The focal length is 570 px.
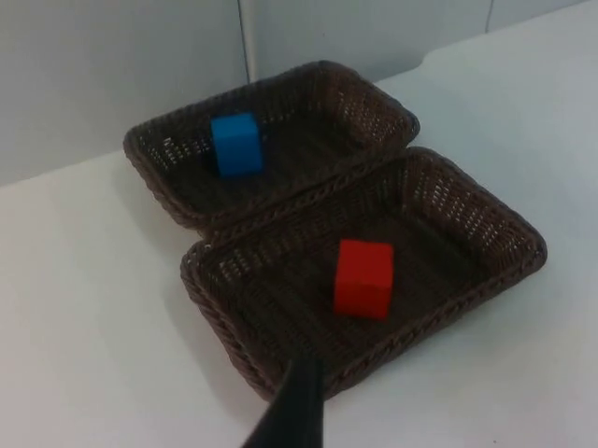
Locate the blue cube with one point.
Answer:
(235, 144)

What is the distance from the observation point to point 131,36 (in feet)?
2.098

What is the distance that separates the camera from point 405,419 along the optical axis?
0.469m

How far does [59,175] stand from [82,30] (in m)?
0.180

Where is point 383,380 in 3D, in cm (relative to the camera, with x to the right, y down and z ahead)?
(6.9, 12.5, 49.3)

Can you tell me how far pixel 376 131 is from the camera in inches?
26.61

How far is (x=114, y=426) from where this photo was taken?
1.556 feet

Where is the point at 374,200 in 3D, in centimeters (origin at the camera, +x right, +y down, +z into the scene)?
(7.5, -3.6, 60.1)

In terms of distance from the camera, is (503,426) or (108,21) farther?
(108,21)

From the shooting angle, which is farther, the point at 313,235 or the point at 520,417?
the point at 313,235

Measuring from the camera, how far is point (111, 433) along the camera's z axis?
0.470m

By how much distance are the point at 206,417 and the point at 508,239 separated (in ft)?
1.028

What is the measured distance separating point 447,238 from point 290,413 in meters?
0.521

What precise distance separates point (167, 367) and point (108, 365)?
0.053m

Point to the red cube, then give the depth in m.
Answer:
[363,278], 0.491 m

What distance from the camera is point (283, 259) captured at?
56.8 centimetres

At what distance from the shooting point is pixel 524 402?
0.475m

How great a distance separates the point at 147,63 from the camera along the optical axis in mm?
668

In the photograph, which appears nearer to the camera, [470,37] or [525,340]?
[525,340]
